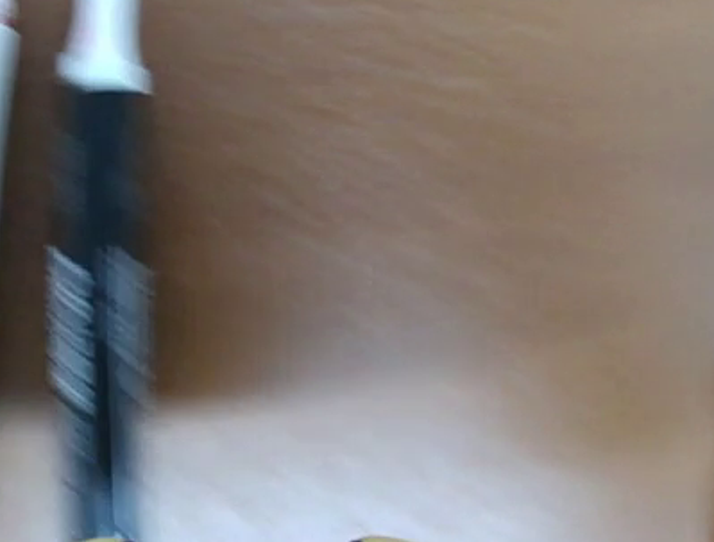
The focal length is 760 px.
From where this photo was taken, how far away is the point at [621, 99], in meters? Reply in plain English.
The depth is 0.169 metres.

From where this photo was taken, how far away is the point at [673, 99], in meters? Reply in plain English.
The depth is 0.173 metres.

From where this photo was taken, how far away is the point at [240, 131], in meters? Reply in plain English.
The depth is 0.147 metres.

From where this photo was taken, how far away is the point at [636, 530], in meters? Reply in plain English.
The depth is 0.180 metres.

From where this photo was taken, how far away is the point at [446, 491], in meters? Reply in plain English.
The depth is 0.164 metres.

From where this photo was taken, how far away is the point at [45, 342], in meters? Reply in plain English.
The depth is 0.140 metres.

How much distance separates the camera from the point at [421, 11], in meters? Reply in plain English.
0.155 metres or so.

